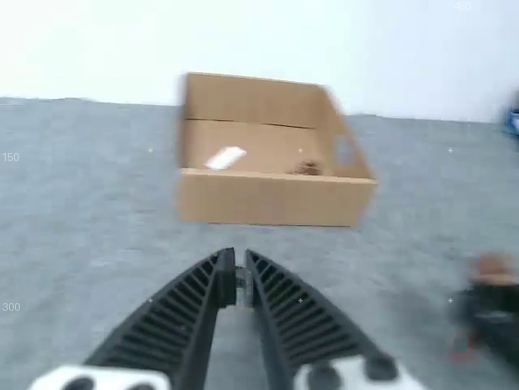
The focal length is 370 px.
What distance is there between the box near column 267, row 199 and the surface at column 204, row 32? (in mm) 248 millimetres.
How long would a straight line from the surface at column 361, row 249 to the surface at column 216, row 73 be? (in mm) 303 millimetres.
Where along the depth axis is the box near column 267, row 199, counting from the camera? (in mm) 354 millimetres.
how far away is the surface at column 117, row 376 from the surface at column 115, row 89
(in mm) 481 millimetres.
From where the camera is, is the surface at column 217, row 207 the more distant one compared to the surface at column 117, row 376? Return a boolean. True
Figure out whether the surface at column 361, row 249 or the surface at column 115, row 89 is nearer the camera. The surface at column 361, row 249.
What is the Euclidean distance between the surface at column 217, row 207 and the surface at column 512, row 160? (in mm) 486 millimetres.
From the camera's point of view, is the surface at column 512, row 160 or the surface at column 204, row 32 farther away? The surface at column 512, row 160.
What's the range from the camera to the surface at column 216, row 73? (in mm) 503 millimetres.
